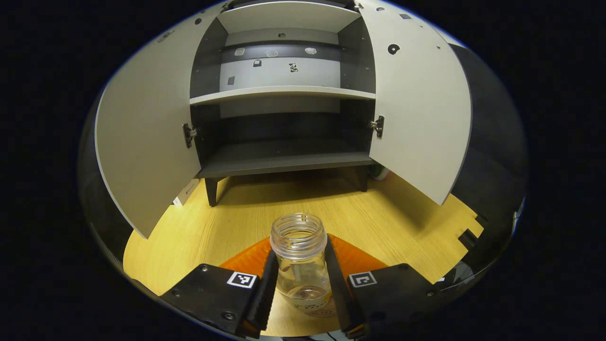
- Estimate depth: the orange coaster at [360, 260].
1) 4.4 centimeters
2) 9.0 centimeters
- 2
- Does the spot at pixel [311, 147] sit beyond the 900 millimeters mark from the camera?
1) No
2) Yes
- 1
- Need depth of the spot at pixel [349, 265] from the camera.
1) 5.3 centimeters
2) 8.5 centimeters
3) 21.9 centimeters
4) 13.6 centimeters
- 2
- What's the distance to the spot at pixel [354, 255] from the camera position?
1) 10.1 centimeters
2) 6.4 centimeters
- 1
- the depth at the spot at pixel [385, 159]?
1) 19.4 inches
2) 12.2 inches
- 2
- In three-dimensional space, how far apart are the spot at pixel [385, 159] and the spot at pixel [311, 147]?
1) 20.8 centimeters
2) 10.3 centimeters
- 1
